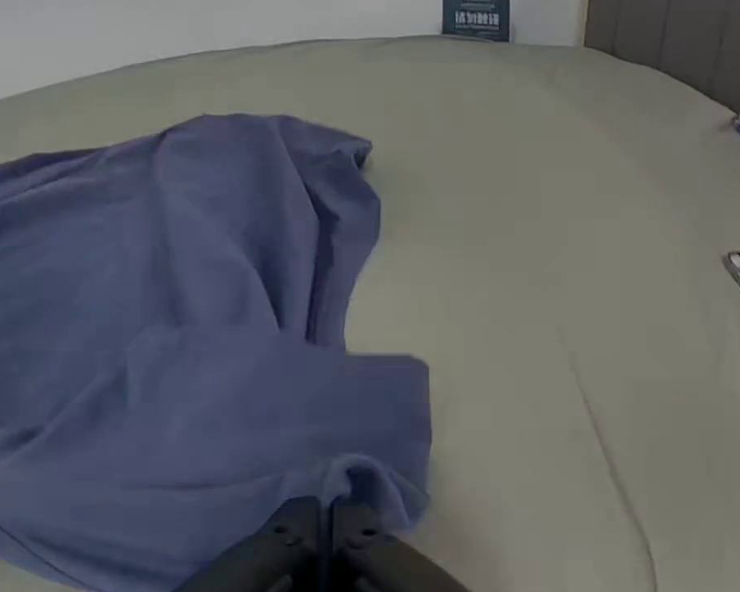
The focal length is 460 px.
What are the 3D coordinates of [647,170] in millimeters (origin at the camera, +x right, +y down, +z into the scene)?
(295, -132, 428)

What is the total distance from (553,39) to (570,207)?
988 mm

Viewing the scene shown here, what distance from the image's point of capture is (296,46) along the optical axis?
92.3 cm

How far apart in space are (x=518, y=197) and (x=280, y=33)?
889 millimetres

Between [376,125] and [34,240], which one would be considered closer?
[34,240]

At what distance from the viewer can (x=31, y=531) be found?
0.446 feet

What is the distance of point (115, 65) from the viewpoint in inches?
37.84

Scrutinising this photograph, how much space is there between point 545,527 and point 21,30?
1.40m

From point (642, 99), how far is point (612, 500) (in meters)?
0.64

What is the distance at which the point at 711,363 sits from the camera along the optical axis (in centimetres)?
24.7

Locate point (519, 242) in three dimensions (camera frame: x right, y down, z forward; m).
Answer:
(0.112, -0.040, 0.335)

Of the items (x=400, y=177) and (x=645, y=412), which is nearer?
(x=645, y=412)

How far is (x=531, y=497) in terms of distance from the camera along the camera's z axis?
194mm

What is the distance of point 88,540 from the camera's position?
0.14 metres

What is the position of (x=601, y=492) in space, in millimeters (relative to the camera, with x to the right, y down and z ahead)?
(112, 93, 193)

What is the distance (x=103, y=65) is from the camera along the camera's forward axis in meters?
0.95

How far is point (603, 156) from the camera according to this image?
449mm

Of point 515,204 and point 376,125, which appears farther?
point 376,125

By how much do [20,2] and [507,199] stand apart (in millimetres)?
1255

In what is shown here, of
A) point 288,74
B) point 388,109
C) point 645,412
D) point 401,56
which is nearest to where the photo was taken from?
point 645,412

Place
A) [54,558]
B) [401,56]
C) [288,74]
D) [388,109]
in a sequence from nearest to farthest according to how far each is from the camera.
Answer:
[54,558] → [388,109] → [288,74] → [401,56]

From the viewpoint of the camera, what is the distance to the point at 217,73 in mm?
756

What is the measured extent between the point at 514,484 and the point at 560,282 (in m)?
0.15
